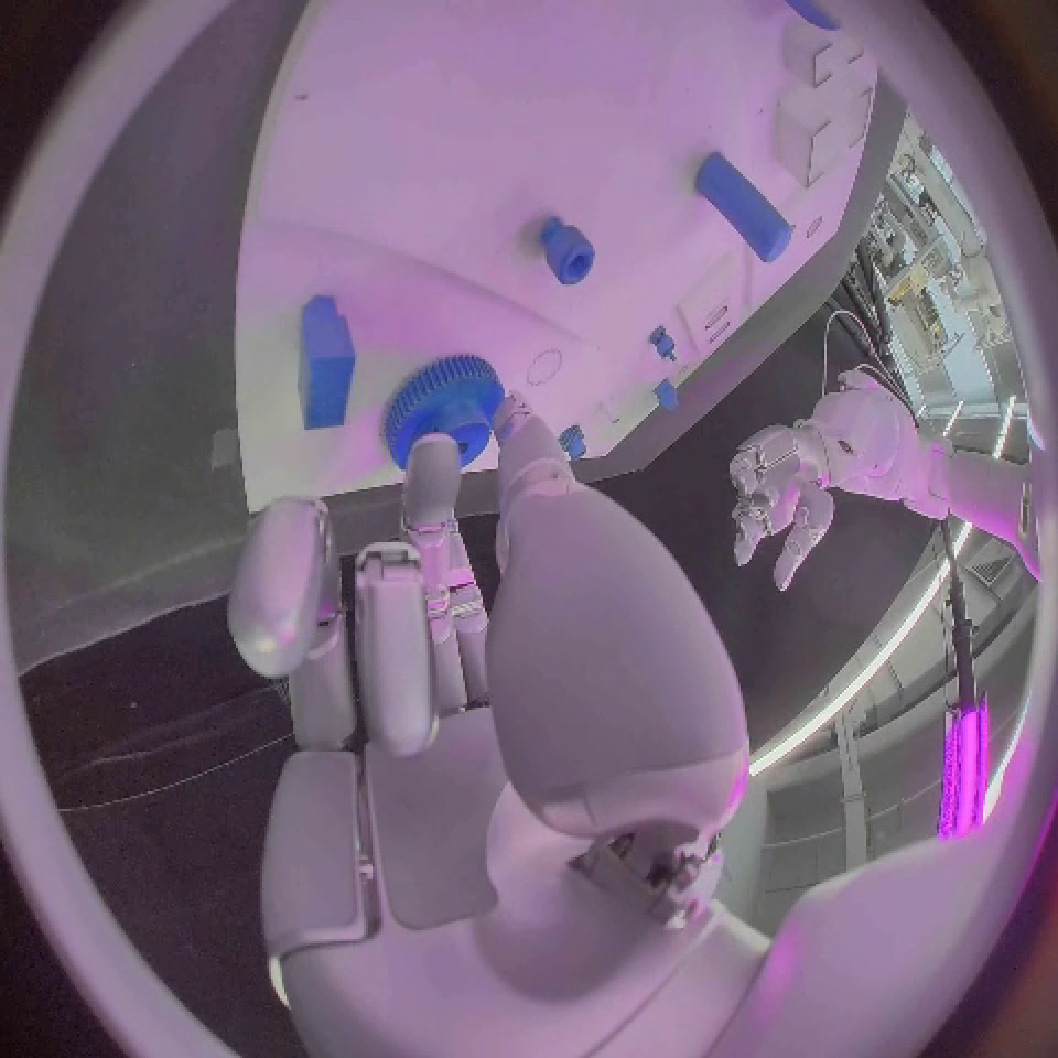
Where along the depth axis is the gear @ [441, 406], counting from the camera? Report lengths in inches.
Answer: It's roughly 4.6 inches from the lens.
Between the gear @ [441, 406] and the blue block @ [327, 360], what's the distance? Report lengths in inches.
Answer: I'd say 2.5 inches.
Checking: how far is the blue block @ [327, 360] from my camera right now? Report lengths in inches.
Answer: Depth: 2.2 inches.
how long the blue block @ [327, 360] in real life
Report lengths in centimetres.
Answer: Around 3.0 centimetres, longest side.
